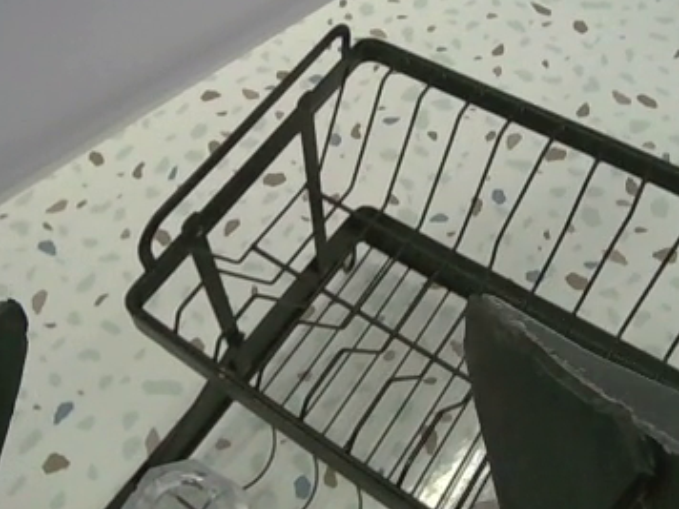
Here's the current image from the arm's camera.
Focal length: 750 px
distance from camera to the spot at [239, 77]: 74.2 centimeters.
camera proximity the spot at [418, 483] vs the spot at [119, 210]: The spot at [418, 483].
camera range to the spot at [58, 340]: 59.5 centimeters.
